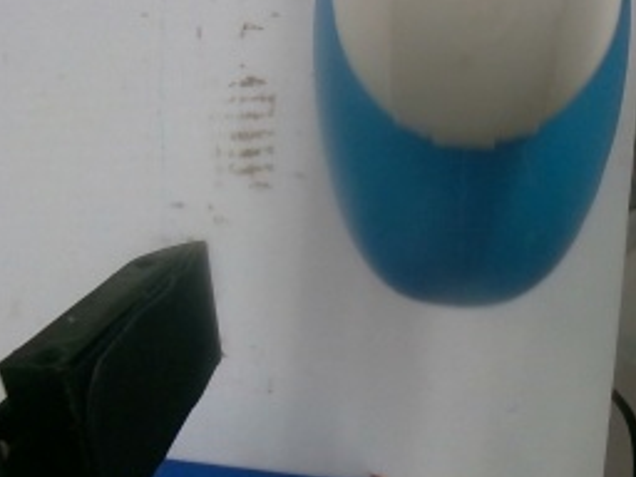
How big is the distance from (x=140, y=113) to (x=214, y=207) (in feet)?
0.263

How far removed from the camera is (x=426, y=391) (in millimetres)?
341

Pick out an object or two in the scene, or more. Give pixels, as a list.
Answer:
- bottle (468, 212)

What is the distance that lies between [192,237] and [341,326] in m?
0.116

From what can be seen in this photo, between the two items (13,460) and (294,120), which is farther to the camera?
(294,120)

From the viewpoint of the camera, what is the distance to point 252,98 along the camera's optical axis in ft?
1.175

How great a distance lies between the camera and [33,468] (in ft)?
0.227

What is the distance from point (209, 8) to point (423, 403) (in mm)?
290

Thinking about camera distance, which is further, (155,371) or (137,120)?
(137,120)

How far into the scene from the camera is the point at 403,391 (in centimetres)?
34.5

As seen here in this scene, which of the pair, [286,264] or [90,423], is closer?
[90,423]

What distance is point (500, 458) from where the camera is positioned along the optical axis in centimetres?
33.2

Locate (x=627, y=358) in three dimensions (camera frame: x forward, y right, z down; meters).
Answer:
(0.435, 0.270, 0.106)

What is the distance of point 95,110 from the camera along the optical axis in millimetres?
387

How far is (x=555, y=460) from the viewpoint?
0.323 metres

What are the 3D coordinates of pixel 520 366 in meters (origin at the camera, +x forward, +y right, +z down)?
(0.325, 0.128, 0.081)

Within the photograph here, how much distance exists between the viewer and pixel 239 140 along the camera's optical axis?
14.25 inches

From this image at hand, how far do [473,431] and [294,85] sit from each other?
25.0 cm
